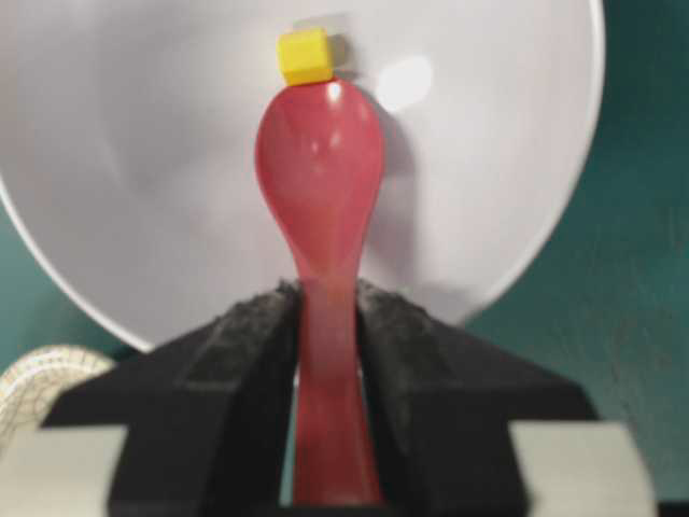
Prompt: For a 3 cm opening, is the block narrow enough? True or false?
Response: true

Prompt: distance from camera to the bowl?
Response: The bowl lies at roughly 20.9 cm from the camera.

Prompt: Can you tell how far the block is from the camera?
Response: Looking through the camera, the block is about 19.9 cm away.

